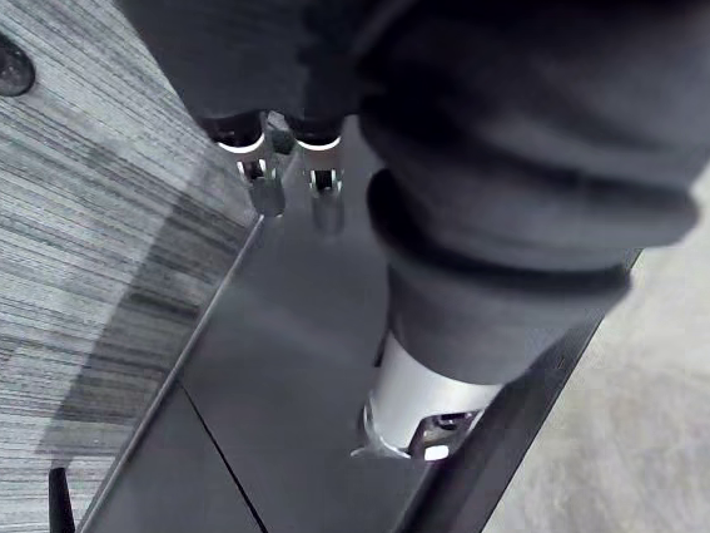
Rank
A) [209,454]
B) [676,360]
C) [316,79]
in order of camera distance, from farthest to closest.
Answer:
[209,454] > [676,360] > [316,79]

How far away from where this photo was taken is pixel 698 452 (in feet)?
0.522

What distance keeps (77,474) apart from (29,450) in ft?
0.352

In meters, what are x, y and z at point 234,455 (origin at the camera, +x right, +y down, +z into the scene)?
(-0.110, 0.173, 0.347)

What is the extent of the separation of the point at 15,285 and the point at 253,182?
0.603 m

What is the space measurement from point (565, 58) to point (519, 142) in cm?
1.0

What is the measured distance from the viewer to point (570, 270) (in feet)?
0.199

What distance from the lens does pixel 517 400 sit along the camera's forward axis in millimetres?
214

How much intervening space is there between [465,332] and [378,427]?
5.1 centimetres

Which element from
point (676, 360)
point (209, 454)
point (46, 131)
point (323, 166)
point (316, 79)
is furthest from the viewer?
point (46, 131)

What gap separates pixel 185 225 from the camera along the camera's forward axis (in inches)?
26.76

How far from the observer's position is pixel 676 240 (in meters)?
0.062

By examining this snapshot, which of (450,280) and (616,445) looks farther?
(616,445)

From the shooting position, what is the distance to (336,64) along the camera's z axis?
6.7 centimetres

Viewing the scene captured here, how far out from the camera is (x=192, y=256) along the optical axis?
705 mm

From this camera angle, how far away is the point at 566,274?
6.1cm

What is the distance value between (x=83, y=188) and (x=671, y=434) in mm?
701

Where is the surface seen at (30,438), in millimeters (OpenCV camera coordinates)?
(-538, 286, 645)

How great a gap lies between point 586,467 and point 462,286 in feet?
0.599

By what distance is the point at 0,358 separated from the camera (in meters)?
0.582

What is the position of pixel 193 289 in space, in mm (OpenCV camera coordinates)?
(-303, 44, 728)

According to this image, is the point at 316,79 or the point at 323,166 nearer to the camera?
the point at 316,79

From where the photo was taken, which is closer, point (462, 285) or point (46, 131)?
point (462, 285)
